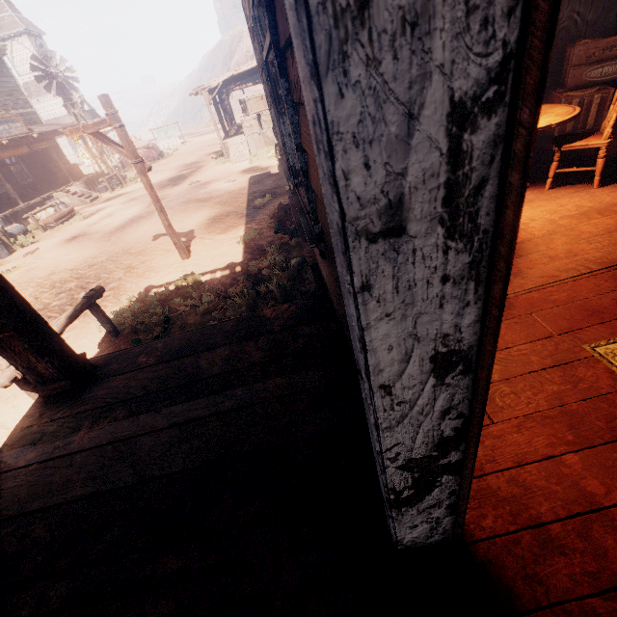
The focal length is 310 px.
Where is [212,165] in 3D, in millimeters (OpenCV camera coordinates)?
(-5747, -8578, 18484)

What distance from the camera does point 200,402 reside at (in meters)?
2.40

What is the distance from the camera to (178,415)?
2.34 meters

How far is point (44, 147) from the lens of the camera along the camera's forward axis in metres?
17.2

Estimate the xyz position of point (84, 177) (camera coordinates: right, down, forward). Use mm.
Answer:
(-14304, -8336, 19688)

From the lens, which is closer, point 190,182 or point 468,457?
point 468,457

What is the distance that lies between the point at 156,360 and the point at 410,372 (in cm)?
285

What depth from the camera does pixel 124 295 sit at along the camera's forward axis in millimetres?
6660

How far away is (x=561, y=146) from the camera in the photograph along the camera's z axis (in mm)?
3592

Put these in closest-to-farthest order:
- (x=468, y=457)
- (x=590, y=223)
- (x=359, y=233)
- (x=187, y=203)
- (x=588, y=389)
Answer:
(x=359, y=233), (x=468, y=457), (x=588, y=389), (x=590, y=223), (x=187, y=203)

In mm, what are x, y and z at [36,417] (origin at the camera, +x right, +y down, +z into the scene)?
(-2378, 955, 2693)

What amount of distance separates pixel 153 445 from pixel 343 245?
2.29 meters

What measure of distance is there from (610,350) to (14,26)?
175 ft

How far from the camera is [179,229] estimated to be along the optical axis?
31.5ft

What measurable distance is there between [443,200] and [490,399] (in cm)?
184

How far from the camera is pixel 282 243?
6953 mm

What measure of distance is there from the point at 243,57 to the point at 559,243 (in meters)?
72.2

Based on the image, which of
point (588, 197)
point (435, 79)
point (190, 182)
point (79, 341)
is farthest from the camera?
point (190, 182)

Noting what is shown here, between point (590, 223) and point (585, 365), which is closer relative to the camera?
point (585, 365)

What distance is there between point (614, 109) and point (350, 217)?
16.1 feet

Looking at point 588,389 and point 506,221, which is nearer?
point 506,221

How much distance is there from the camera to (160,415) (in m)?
2.39

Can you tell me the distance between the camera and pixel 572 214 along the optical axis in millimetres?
3359
